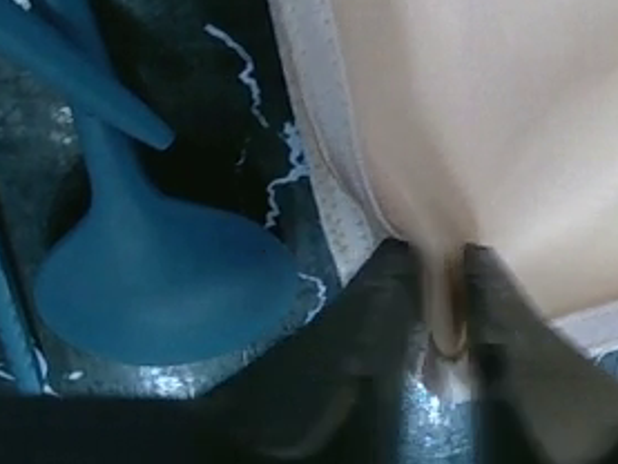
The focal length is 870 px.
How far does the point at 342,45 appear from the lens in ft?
0.431

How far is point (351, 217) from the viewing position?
15.1 centimetres

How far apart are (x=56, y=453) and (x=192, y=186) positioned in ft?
0.372

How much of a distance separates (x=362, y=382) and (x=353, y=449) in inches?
0.53

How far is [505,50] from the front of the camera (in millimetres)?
139

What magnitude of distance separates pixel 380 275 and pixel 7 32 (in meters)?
0.058

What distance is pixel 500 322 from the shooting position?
103 millimetres

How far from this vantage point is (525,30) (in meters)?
0.137

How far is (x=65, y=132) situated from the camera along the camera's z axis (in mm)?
139

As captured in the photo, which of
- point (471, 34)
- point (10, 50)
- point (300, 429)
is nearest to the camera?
point (300, 429)

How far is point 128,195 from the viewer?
0.135 metres

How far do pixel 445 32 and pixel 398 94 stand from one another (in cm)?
1.3

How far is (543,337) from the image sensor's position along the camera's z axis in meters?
0.098

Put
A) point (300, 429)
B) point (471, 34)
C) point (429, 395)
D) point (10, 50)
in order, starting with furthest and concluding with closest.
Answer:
point (429, 395) → point (471, 34) → point (10, 50) → point (300, 429)

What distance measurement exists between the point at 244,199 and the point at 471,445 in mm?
88

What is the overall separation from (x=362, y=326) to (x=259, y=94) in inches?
1.93

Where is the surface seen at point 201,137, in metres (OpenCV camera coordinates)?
(-0.017, -0.015, 0.142)

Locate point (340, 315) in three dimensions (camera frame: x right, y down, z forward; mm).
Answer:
(4, 10, 108)

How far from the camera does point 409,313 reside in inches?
5.26

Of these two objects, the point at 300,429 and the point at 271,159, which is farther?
the point at 271,159

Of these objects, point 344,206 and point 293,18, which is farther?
point 344,206

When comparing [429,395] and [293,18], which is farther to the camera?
[429,395]

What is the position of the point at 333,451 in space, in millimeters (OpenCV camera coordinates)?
(2, 16, 64)
